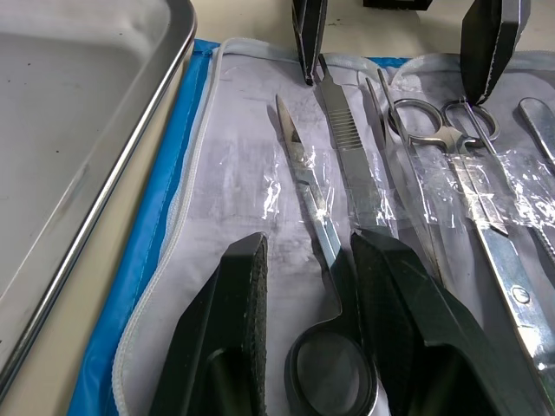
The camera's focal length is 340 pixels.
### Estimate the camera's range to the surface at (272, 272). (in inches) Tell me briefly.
Along the camera's viewing axis, the surface at (272, 272) is 4.1 inches out.

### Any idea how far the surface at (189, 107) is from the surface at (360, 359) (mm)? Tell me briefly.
Going straight from the surface at (189, 107) to the surface at (360, 359) covers 114 millimeters.

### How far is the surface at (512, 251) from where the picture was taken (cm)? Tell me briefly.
The distance between the lens and the surface at (512, 251) is 10.7 centimeters.

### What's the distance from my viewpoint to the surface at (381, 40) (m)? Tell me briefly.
The distance between the lens and the surface at (381, 40) is 0.185 meters.

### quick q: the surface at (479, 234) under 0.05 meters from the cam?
no

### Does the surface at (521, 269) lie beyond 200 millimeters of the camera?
no

